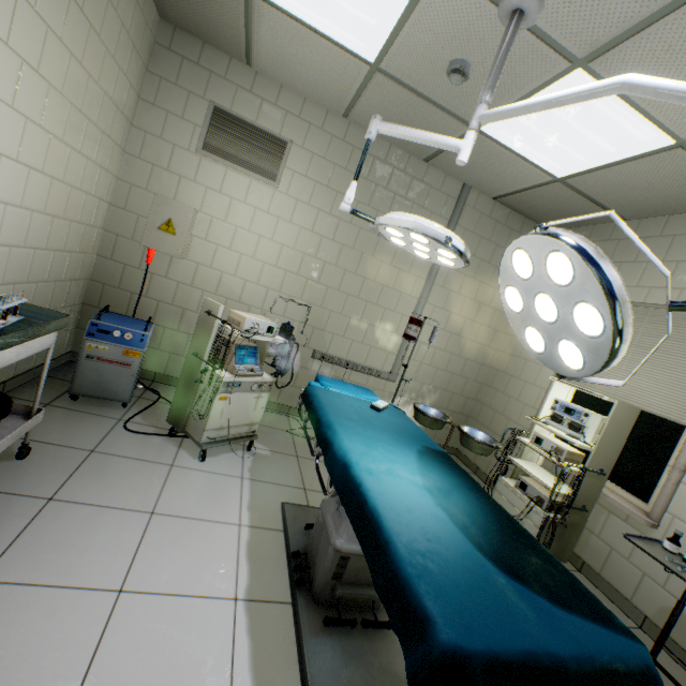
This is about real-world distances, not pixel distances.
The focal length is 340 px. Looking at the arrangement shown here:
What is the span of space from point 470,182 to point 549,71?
186cm

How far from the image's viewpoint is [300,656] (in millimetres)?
1459

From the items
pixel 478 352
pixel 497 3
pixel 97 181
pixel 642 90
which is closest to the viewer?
pixel 642 90

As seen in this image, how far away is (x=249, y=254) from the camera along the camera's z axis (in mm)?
3668

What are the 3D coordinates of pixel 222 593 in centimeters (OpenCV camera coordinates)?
(-58, 120, 164)

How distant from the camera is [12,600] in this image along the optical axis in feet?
4.31

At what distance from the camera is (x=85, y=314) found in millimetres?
3406

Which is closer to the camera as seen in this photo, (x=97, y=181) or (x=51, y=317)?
(x=51, y=317)

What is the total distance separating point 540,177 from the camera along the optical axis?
3352 millimetres

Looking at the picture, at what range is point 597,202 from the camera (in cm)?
344

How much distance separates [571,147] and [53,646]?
421cm

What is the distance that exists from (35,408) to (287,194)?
2.83m

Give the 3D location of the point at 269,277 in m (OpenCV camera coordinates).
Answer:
(-0.81, -0.72, 3.77)

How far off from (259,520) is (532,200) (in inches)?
165

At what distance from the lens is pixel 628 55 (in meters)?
1.87

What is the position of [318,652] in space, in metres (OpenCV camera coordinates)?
(-0.11, 1.35, 1.50)

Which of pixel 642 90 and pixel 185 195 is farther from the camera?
pixel 185 195

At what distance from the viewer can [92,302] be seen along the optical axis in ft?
11.2

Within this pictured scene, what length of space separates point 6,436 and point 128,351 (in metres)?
1.15

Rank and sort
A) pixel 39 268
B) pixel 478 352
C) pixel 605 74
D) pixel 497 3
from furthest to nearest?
pixel 478 352, pixel 39 268, pixel 605 74, pixel 497 3

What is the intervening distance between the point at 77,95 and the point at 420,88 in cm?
247

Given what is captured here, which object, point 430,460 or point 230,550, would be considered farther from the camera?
point 230,550

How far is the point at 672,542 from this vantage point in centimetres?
214
